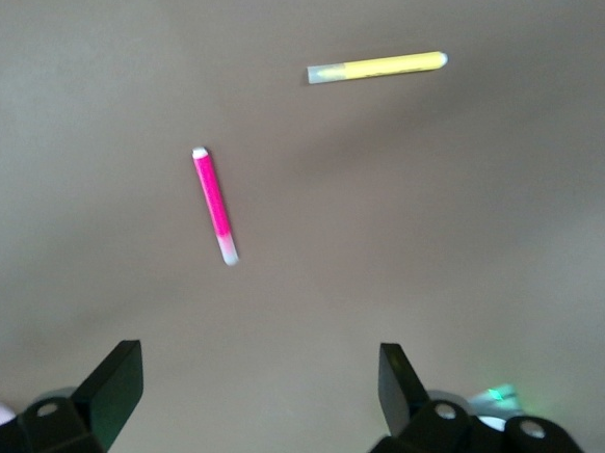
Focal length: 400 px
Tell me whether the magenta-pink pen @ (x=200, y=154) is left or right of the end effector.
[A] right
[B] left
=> B
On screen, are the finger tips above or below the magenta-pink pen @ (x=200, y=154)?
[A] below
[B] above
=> A
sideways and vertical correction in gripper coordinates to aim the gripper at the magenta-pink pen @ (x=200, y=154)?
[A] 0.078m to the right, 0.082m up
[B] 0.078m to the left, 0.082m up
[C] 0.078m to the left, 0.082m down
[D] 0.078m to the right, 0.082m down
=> B
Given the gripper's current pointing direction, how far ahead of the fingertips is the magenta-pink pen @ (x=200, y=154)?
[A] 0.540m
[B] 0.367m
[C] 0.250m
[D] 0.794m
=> C
